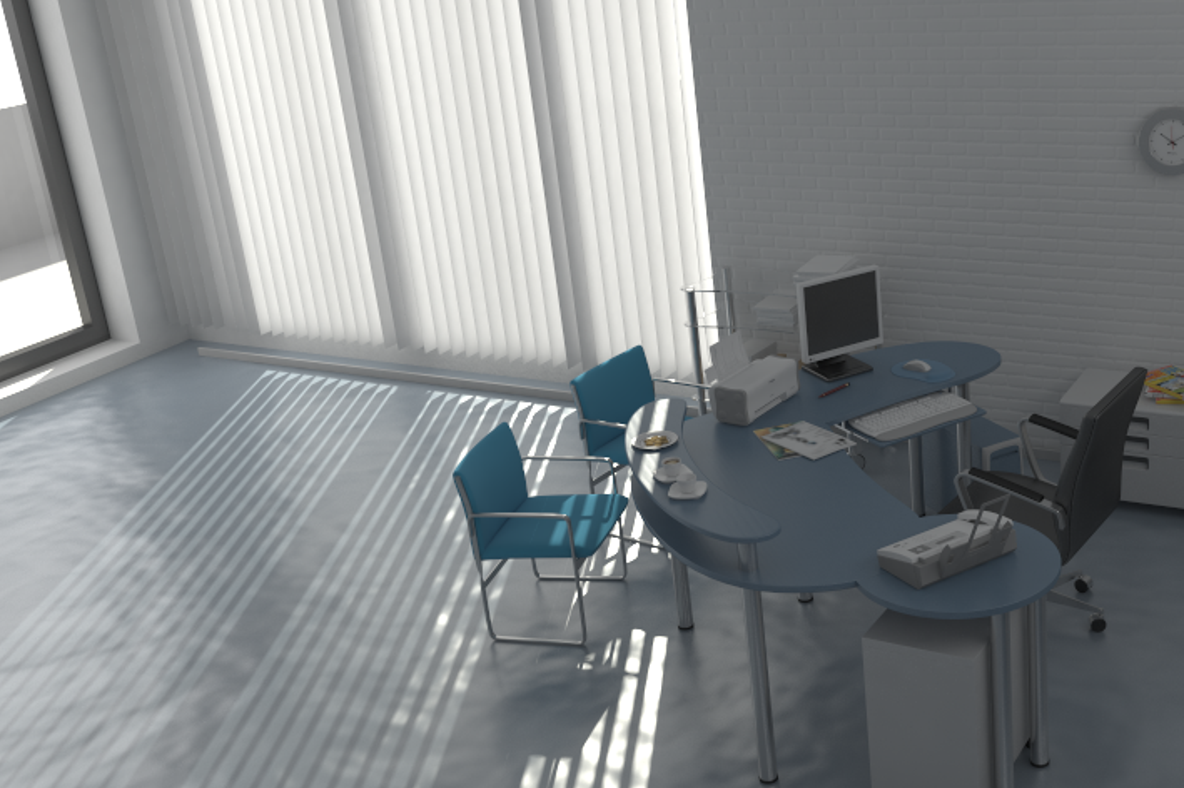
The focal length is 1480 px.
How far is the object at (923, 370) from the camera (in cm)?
592.8
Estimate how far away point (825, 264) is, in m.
6.78
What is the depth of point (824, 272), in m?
6.79
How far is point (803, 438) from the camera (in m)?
5.34
